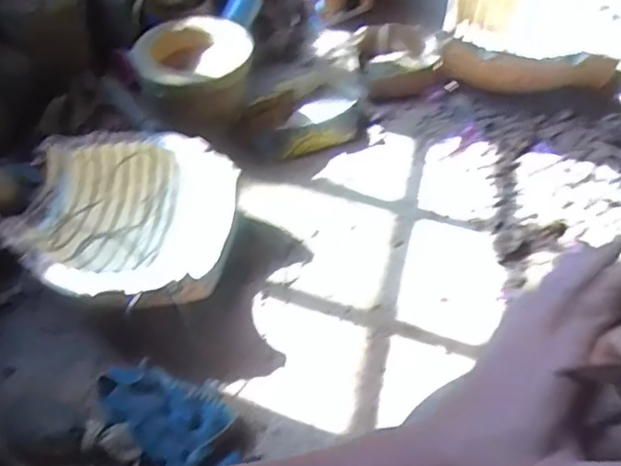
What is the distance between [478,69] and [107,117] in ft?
2.490

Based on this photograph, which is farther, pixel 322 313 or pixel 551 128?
pixel 551 128

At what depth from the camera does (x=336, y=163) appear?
48.73 inches

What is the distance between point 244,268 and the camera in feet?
3.434

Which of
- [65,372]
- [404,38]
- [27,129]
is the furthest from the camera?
[404,38]

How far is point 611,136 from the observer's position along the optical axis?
1.221 metres

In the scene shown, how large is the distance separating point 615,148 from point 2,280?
1.102 meters

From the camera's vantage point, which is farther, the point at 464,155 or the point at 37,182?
the point at 464,155

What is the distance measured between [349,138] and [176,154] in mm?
368

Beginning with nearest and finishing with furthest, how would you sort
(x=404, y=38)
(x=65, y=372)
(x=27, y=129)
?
(x=65, y=372)
(x=27, y=129)
(x=404, y=38)

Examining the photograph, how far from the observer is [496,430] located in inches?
12.88

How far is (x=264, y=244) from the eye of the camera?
106.8cm

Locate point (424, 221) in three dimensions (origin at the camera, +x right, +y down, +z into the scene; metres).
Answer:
(0.202, -0.022, 1.134)

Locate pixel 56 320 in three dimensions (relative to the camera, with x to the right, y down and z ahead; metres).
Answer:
(-0.411, 0.140, 1.026)

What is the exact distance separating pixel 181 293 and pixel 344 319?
265mm

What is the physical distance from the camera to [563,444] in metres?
0.316

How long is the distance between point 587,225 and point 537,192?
10.1cm

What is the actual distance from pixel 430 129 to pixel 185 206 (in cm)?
51.8

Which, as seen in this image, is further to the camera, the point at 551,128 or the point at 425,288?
the point at 551,128

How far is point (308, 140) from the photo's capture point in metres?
1.249

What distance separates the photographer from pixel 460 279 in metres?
1.060

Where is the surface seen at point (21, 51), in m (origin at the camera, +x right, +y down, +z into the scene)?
(-0.543, -0.341, 1.175)

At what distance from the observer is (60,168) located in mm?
1051
